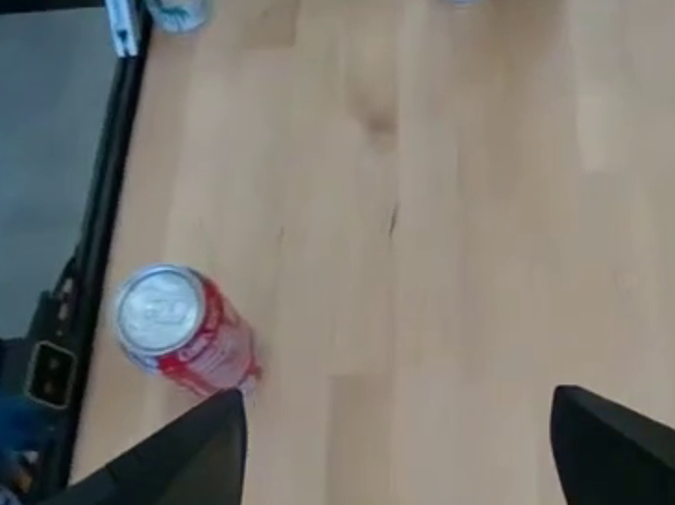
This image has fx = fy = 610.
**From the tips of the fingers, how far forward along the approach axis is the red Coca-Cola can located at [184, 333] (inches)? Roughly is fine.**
The red Coca-Cola can located at [184, 333]: 8 inches.

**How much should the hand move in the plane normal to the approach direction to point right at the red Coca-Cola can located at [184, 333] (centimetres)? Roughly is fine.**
It's 10 centimetres to the left and 6 centimetres down.

